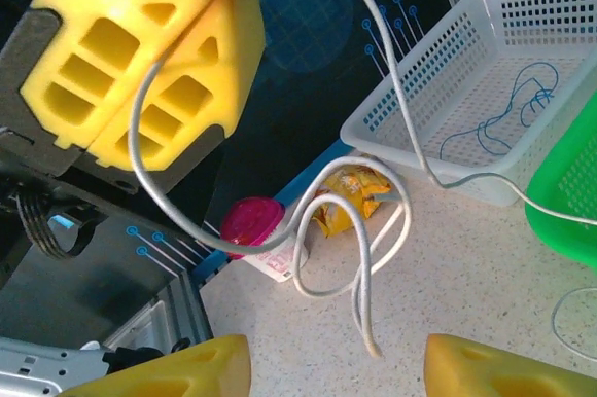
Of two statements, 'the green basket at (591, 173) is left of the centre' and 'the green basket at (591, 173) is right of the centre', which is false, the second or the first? the first
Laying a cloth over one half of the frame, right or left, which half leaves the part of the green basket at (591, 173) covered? right
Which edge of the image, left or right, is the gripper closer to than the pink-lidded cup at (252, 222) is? right
